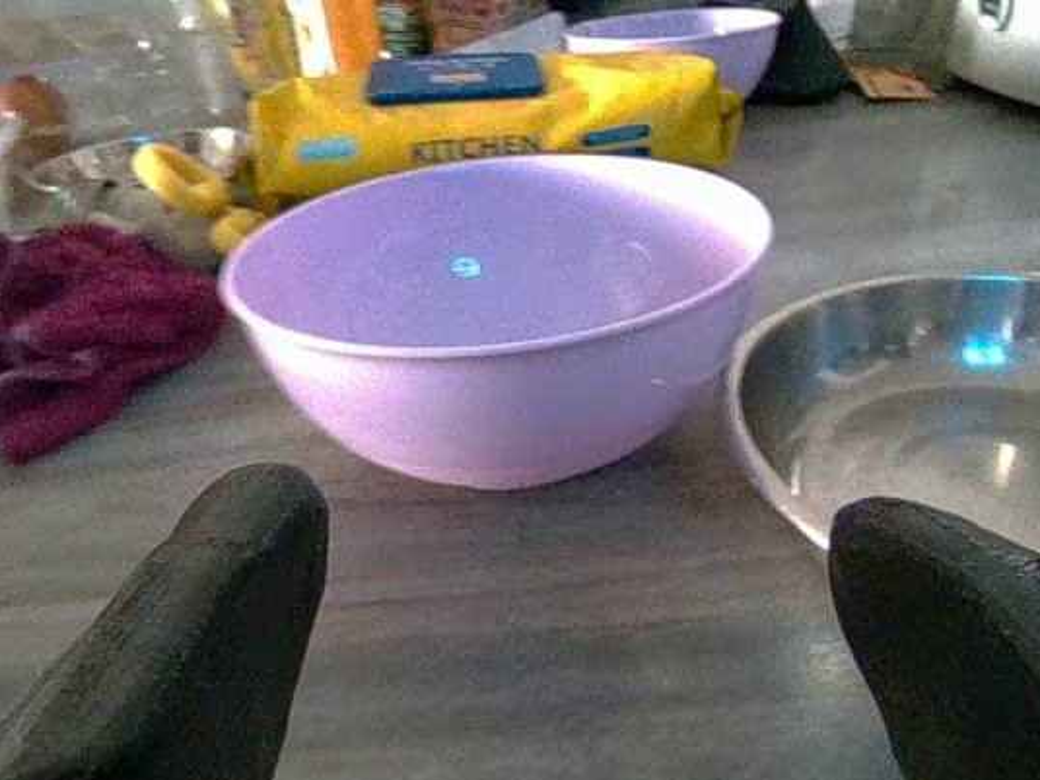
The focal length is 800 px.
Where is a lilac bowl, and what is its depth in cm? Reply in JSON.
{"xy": [485, 321], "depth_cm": 25.2}
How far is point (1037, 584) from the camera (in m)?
0.07
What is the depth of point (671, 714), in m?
0.16
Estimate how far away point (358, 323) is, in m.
0.23
